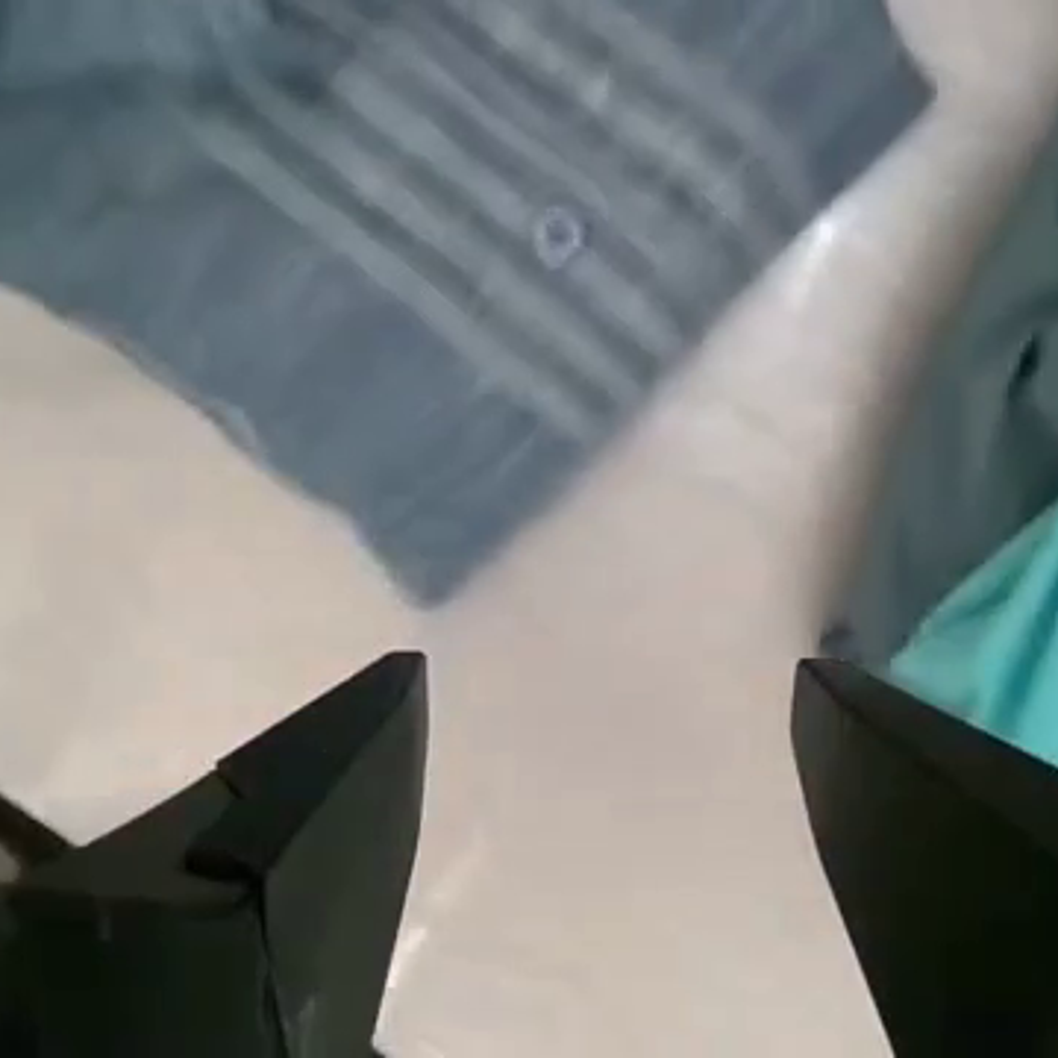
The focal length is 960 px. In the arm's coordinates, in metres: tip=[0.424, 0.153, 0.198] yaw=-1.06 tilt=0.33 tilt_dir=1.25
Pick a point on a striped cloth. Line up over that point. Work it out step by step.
Striped cloth: at (407, 216)
Where the gripper would land: (689, 521)
Offset right in the picture ≈ -0.073 m
Offset up in the picture ≈ 0.084 m
Picture right, in the arm's axes = (cos(yaw), sin(yaw)) = (cos(-1.06), sin(-1.06)) = (0.489, -0.872)
Picture up, in the arm's axes = (-sin(yaw), cos(yaw)) = (0.872, 0.489)
Move = offset right × picture right + offset up × picture up = -0.073 × (0.489, -0.872) + 0.084 × (0.872, 0.489) = (0.038, 0.105) m
New position = tip + move = (0.424, 0.153) + (0.038, 0.105) = (0.462, 0.258) m
Distance to move = √(0.038² + 0.105²) = 0.112 m
Lined up to begin with (within 0.02 m)? 0.112 ≥ 0.02, so no
